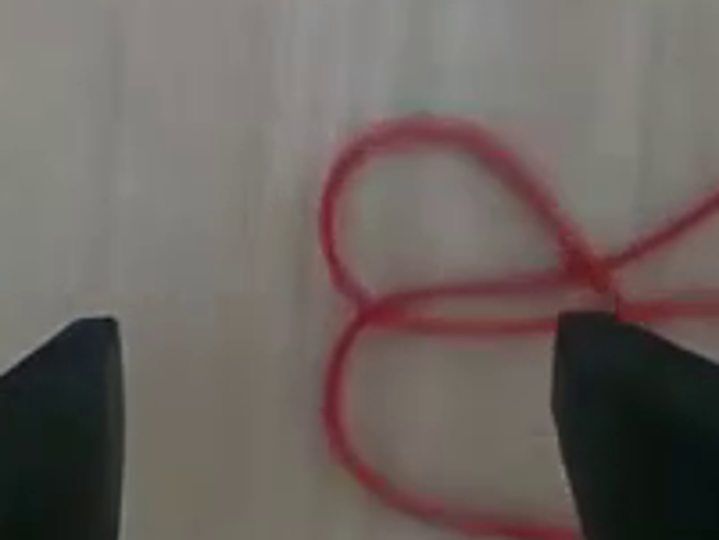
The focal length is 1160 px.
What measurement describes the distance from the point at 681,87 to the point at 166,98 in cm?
6.3

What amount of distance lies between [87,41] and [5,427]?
0.239 feet

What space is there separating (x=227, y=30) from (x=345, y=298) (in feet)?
0.12

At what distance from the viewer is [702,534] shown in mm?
85

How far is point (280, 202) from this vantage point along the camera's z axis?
0.14 m

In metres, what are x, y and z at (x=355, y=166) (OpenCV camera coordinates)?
(-0.001, -0.013, 0.142)

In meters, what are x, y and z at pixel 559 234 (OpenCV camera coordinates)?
(0.024, -0.005, 0.144)

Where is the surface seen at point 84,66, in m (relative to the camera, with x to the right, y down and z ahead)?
(-0.034, -0.025, 0.140)

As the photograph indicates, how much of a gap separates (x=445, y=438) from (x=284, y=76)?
4.8 cm

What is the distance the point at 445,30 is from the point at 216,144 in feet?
0.10

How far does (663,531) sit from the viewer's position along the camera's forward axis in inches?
3.55

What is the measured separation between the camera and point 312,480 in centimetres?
14.1

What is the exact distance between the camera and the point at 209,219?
0.14 m

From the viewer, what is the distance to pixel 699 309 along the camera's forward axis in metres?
0.14

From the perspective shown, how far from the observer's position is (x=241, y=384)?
0.14 metres

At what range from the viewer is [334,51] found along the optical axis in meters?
0.14

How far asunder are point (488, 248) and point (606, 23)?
32 millimetres

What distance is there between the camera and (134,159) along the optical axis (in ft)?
0.46
